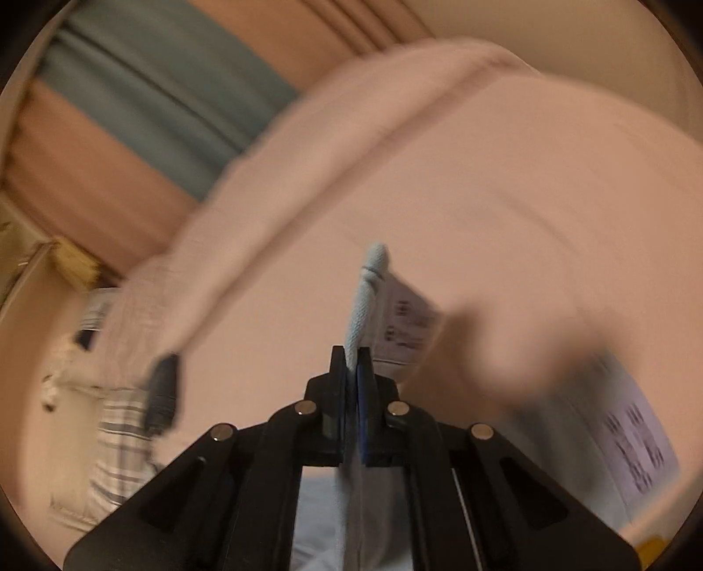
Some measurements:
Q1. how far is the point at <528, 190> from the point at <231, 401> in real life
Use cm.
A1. 55.3cm

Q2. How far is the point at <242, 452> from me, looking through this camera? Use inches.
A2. 2.6in

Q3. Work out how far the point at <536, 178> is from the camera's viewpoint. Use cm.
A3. 23.7cm

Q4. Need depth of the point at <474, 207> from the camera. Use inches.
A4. 11.2in

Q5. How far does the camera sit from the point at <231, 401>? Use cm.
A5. 43.0cm

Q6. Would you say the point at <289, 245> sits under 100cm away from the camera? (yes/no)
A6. Yes

